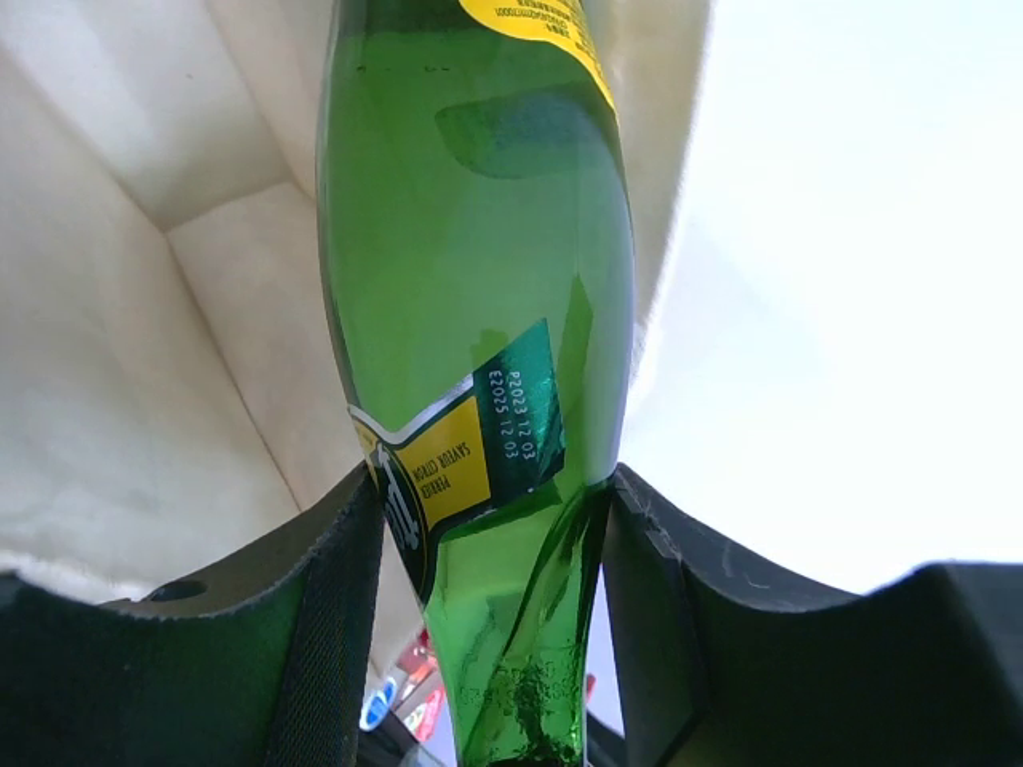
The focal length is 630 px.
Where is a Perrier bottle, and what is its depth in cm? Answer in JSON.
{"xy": [477, 235], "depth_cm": 10.6}
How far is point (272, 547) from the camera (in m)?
0.088
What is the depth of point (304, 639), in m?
0.073
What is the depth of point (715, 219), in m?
0.548
